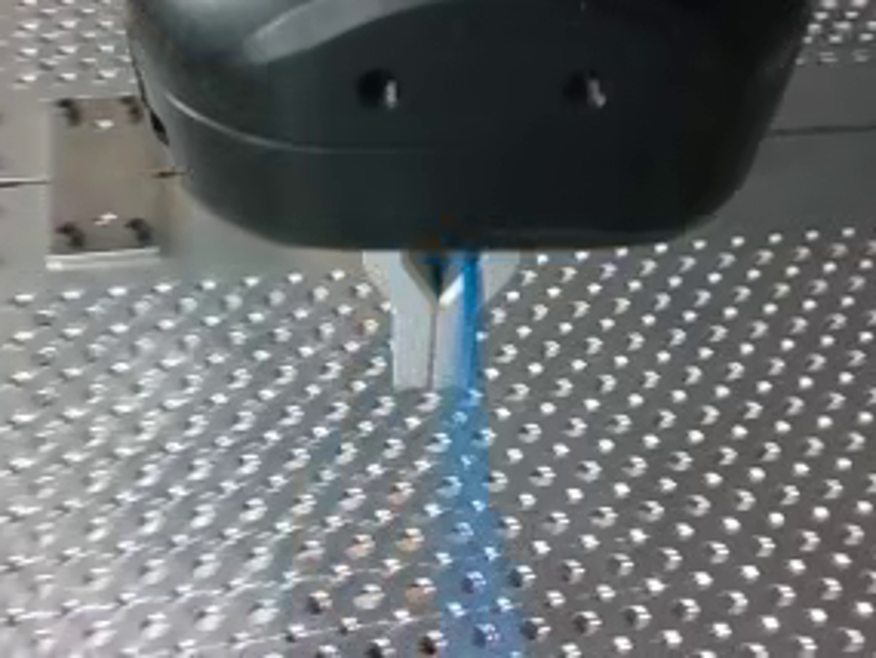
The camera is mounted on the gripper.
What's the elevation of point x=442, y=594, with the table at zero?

About 0.0 cm

